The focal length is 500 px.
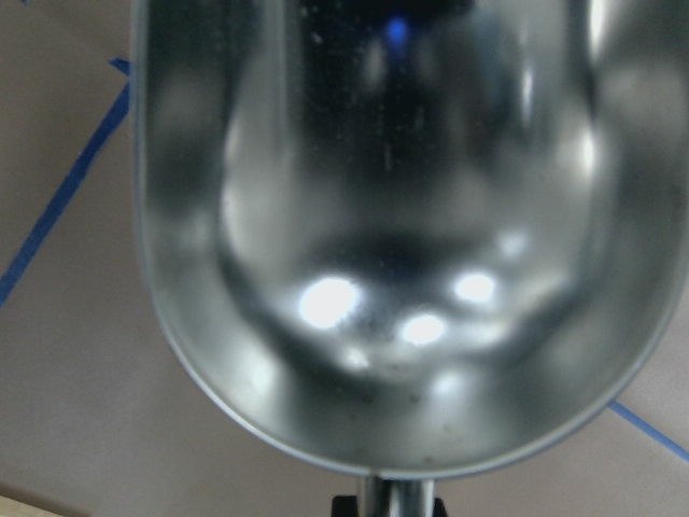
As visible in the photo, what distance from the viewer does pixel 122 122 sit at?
323 millimetres

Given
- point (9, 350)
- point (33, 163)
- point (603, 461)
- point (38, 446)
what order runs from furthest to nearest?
point (603, 461), point (38, 446), point (9, 350), point (33, 163)

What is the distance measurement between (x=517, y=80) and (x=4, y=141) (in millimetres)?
313

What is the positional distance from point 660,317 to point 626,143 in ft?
0.149

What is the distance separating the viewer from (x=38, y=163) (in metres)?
0.321

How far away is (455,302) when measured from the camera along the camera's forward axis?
140mm

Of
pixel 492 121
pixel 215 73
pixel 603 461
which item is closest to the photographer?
pixel 215 73

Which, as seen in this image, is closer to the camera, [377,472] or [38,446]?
[377,472]

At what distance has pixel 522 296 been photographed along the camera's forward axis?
0.415 feet

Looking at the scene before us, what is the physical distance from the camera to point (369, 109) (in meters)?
0.129

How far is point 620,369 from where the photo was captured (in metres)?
0.118

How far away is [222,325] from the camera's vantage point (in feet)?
0.373

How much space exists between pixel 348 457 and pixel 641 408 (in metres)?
0.522

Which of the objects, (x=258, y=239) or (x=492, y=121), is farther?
(x=492, y=121)

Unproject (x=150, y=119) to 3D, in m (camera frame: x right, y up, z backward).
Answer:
(-0.049, 0.035, -0.125)

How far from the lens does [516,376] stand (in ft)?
0.363

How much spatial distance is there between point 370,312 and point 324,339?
0.052 feet

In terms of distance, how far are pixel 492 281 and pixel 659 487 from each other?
22.90 inches

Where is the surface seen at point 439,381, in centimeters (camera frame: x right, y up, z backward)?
(2.1, -2.8, -11.3)

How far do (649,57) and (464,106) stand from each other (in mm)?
52

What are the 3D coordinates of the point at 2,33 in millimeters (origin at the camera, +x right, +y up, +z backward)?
(-203, 132, -293)

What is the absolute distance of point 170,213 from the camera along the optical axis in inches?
4.66
